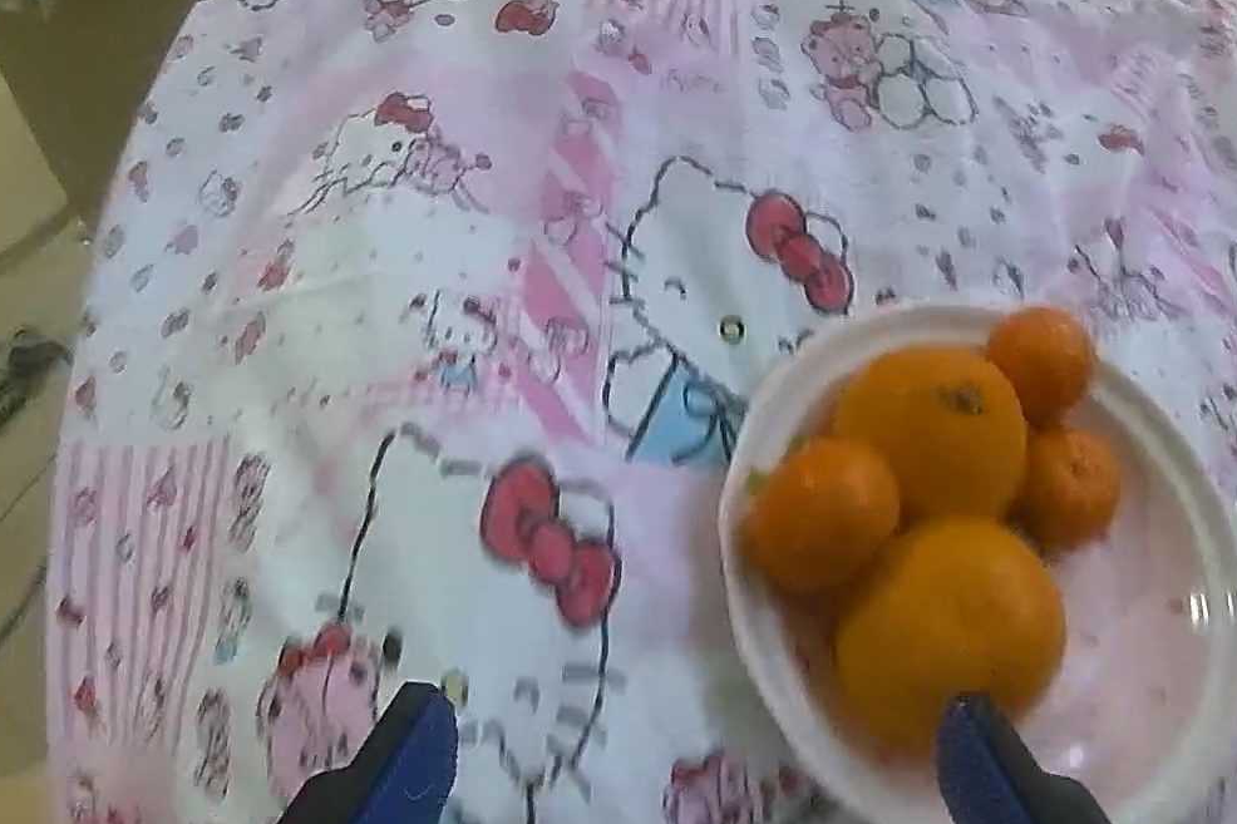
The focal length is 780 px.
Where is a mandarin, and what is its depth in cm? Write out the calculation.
Location: (824, 511)
Endpoints: (764, 574), (881, 457)
Apparent size = √((881 - 764)² + (574 - 457)²) = 165 px
Real size ≈ 4.4 cm
Depth = focal length × real size / apparent size = 780 × 4.4 / 165 = 20.8 cm
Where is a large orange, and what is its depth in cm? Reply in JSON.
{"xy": [956, 612], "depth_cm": 18.6}
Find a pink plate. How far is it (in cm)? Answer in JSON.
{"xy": [1144, 709], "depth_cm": 22.9}
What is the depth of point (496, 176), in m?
0.254
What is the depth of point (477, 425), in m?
0.206
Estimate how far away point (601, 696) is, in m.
0.196
